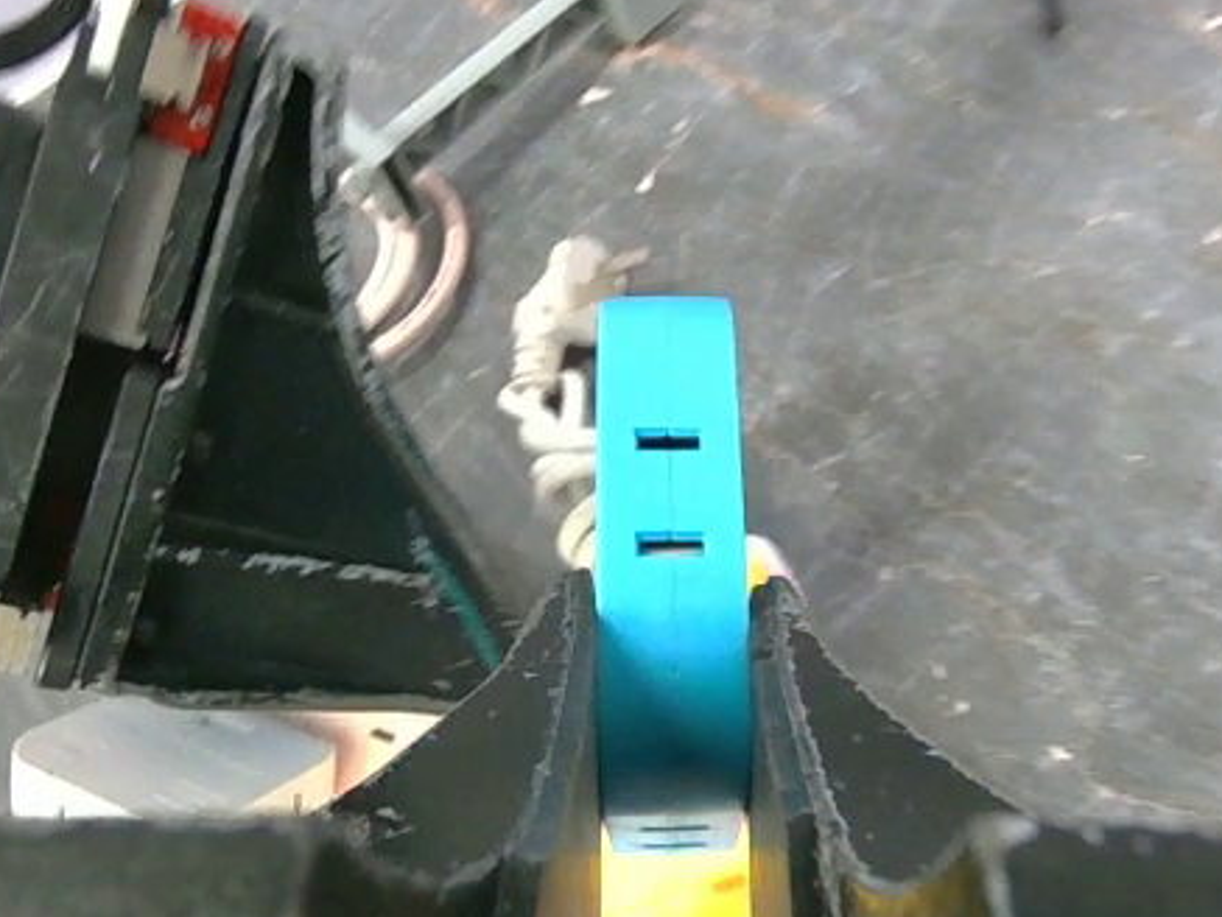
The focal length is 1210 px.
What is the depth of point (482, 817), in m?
0.077
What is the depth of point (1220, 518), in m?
0.310
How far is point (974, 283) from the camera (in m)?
0.357
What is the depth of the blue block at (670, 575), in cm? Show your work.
Actual size ~ 6.3 cm
Endpoints: (664, 296), (677, 847)
Apparent size = sqrt((677 - 664)**2 + (847 - 296)**2) = 551 px
Depth = focal length * actual size / apparent size = 1210 * 6.3 / 551 = 13.8 cm
